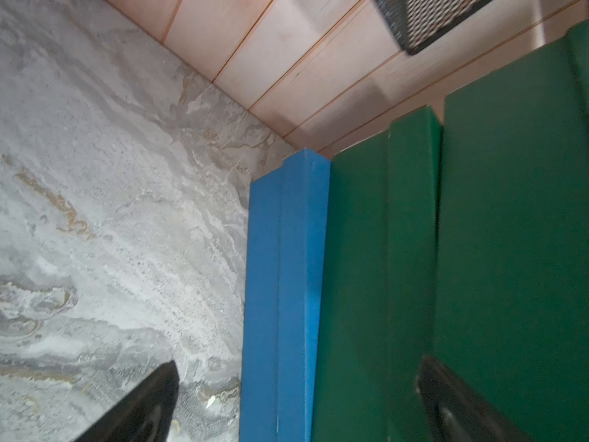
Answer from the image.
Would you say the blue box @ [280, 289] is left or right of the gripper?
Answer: Left!
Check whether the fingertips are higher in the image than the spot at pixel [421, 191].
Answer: No.
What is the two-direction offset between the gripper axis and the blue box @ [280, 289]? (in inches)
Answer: Left 0.8 in, then down 3.7 in.
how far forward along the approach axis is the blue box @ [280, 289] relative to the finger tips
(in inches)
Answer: 6.2 in.
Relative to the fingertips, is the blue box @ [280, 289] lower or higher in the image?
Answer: Higher.
